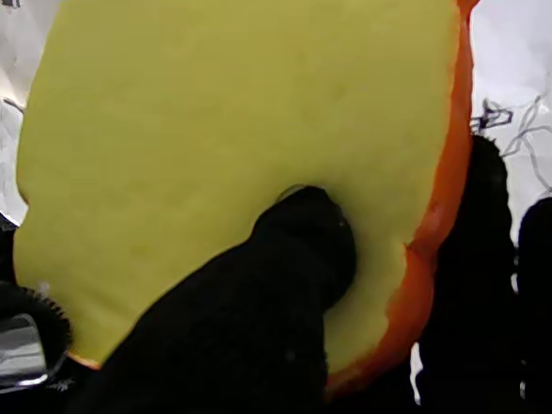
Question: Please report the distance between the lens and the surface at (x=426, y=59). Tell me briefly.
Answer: 10.4 centimetres or so.

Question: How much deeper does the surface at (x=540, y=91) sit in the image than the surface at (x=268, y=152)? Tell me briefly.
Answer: 61.3 centimetres farther.

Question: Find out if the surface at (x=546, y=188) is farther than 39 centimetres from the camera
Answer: yep

